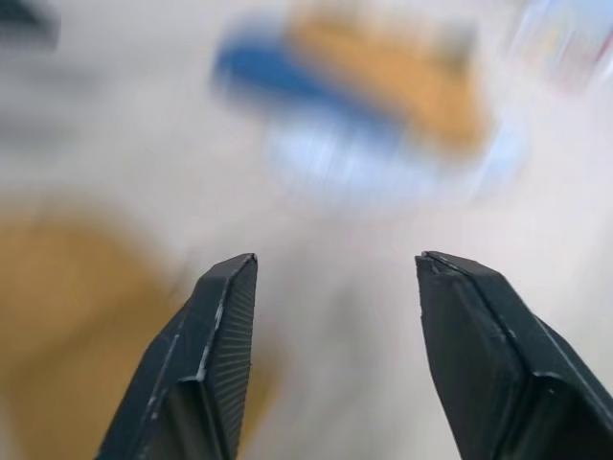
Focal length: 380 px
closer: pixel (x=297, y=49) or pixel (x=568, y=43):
Pixel (x=297, y=49)
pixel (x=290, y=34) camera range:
266 millimetres
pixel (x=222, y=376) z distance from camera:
64 millimetres
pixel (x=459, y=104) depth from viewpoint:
249 millimetres
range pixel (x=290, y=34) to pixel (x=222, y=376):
259 millimetres
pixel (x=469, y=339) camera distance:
66 millimetres
